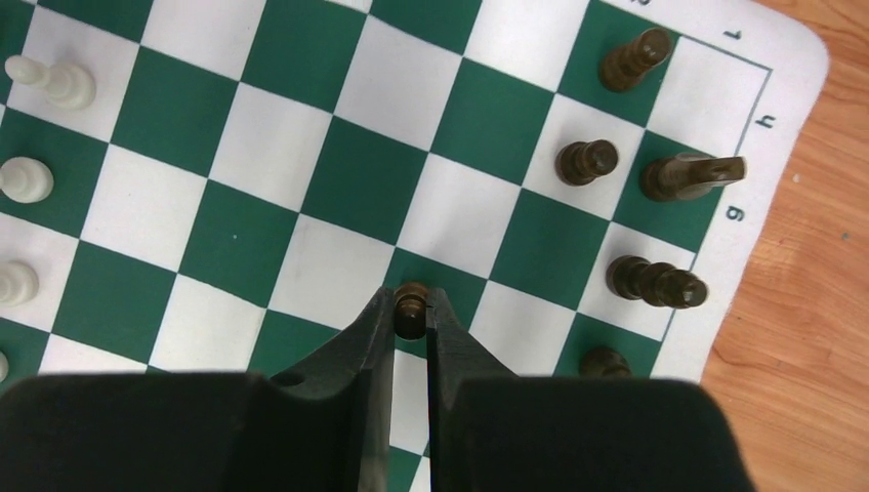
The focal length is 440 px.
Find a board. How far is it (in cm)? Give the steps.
Pixel: (339, 174)
Opposite edges: (51, 195), (772, 195)
Apparent size = 772 − 51 = 721 px
Actual size ≈ 27.1 cm
Depth = focal length × actual size / apparent size = 440 × 27.1 / 721 = 16.5 cm
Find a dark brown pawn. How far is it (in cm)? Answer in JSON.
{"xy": [410, 306], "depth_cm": 12.8}
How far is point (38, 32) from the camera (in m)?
0.154
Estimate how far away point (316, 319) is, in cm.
16.5
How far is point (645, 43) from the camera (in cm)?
13.8
